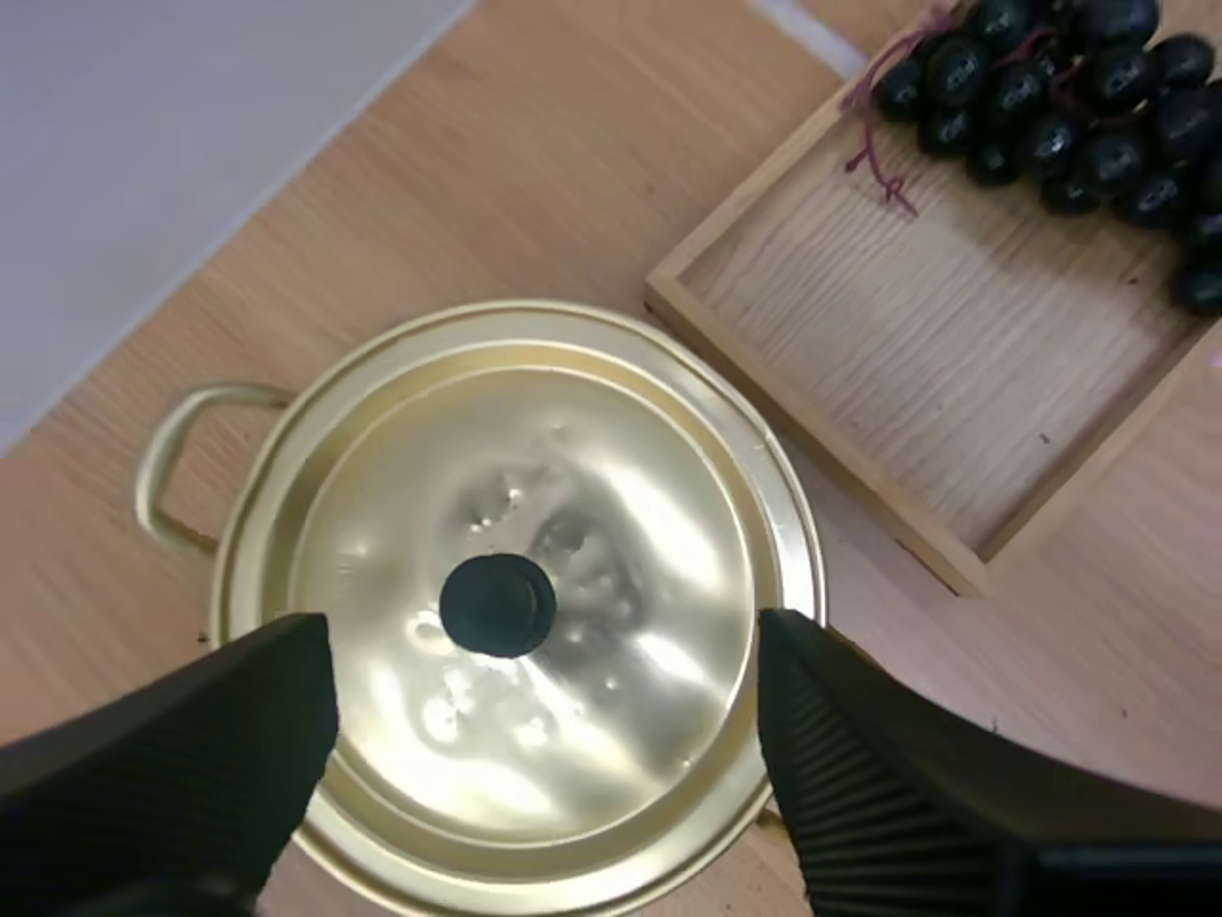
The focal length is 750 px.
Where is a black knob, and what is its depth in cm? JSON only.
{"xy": [499, 602], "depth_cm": 17.8}
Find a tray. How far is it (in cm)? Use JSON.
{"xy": [915, 363], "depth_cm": 27.1}
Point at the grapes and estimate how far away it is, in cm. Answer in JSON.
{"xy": [1070, 98], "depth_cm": 24.5}
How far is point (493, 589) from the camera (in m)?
0.178
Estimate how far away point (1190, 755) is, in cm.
25.3
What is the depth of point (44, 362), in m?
0.300
